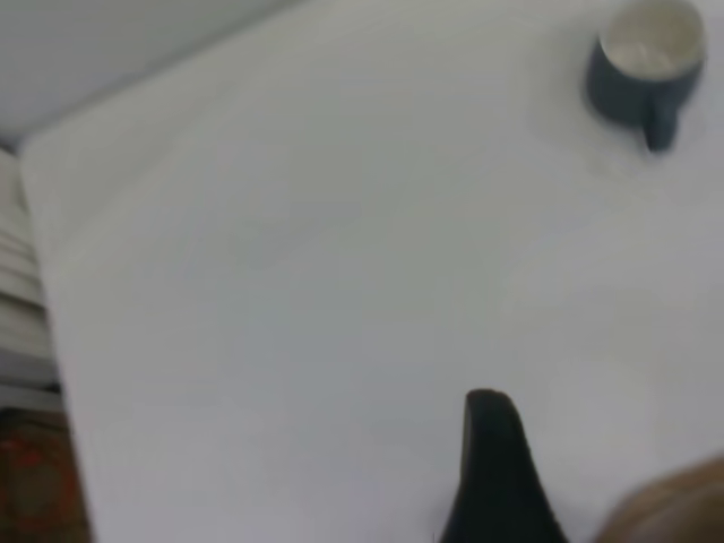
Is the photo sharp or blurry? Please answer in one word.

Blurry

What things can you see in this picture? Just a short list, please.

A mug, a white surface, a dark gripper finger, a blurry tan shape

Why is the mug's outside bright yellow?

The mug's outside isn't bright yellow; it's a dark grey-blue.

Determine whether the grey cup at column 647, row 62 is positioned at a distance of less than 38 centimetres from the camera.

No

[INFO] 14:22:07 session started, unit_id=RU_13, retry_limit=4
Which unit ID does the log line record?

RU_13

